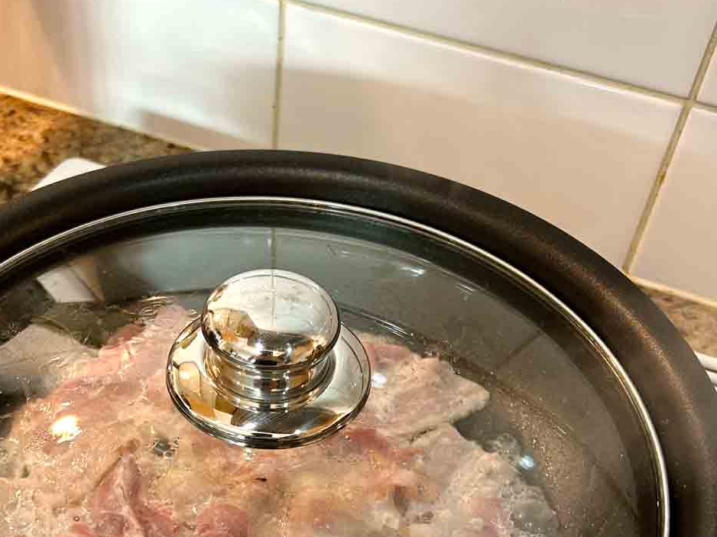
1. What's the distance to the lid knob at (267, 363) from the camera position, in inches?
About 22.3 inches
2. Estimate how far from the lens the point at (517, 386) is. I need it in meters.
About 0.612 meters
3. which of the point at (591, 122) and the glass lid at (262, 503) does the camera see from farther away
The point at (591, 122)
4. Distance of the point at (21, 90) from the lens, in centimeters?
About 84.3 centimeters
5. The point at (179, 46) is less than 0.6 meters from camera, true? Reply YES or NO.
NO
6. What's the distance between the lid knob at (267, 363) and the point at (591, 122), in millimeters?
About 222 millimeters
